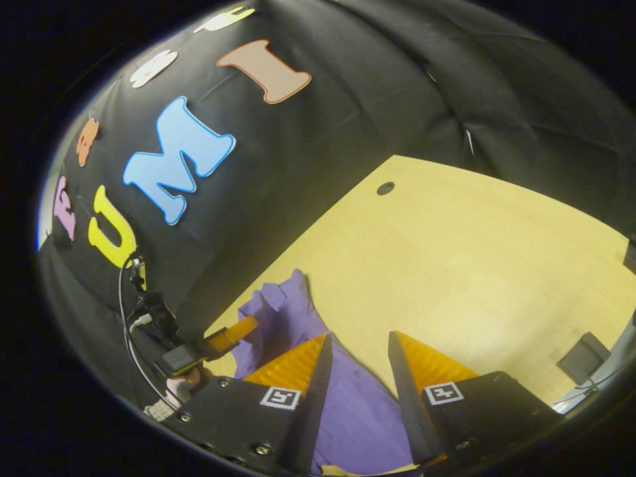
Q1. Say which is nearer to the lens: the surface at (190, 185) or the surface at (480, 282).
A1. the surface at (480, 282)

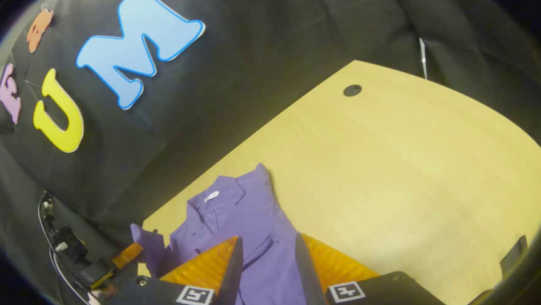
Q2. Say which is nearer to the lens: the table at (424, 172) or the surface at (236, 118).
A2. the table at (424, 172)

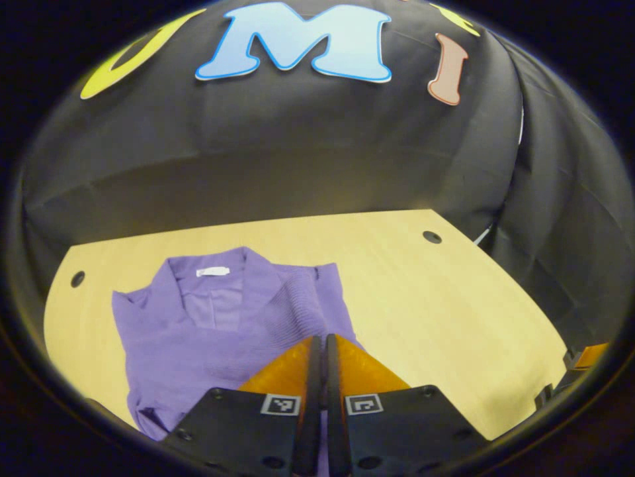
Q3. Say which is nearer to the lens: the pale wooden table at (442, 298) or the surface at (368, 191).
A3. the pale wooden table at (442, 298)

